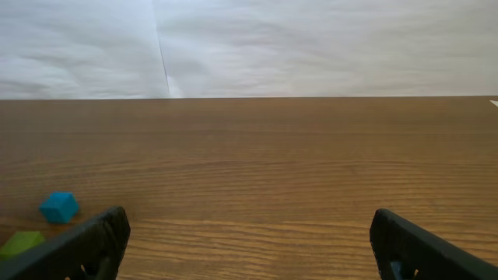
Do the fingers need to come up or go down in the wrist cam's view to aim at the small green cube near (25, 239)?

down

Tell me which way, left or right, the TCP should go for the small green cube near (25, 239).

left

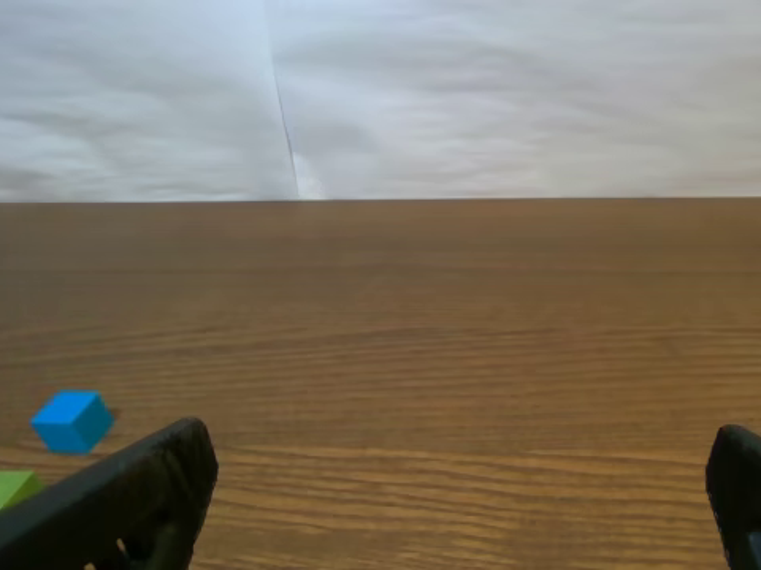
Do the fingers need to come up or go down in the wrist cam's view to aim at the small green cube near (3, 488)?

down

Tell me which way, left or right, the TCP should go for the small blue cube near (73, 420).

left

